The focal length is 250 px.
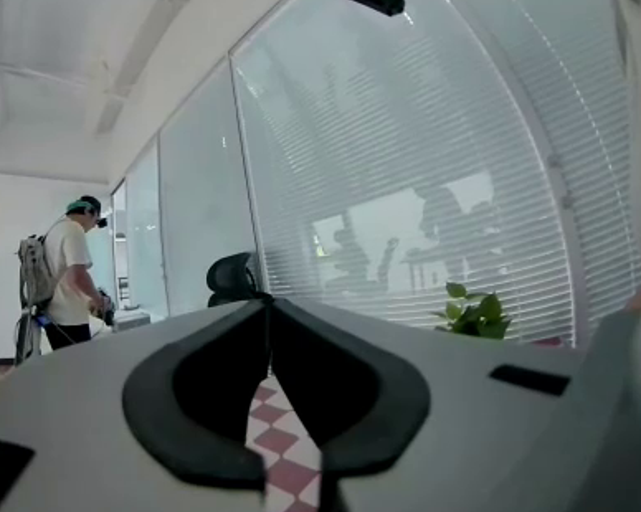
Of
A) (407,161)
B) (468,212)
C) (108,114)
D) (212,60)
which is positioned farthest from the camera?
(108,114)

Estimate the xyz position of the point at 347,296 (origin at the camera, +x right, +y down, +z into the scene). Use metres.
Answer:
(0.099, 0.148, 0.946)

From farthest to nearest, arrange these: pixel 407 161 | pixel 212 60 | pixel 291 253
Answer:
pixel 212 60, pixel 291 253, pixel 407 161

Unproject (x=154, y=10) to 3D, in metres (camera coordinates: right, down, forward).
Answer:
(-1.521, -2.276, 1.258)

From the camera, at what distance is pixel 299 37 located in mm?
852

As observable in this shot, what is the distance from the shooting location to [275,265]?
3.652ft

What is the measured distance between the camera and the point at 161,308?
72.86 inches

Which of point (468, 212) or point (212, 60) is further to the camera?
point (212, 60)

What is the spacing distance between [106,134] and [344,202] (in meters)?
4.364

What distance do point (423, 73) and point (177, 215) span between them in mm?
1666

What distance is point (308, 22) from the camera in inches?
32.00

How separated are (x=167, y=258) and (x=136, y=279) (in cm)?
90.5

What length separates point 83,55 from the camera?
1.302 metres

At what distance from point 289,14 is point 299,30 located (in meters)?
0.155

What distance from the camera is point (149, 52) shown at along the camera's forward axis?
173.7 centimetres

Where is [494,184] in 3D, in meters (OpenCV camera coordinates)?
(0.492, -0.169, 0.630)

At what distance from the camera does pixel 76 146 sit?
2406 millimetres

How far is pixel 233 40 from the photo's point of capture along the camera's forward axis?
41.74 inches

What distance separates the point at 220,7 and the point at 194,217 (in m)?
1.564

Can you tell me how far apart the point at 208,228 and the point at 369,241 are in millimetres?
945

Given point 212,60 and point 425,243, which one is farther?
point 212,60

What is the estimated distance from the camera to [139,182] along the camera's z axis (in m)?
2.022

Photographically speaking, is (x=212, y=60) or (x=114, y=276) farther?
(x=114, y=276)
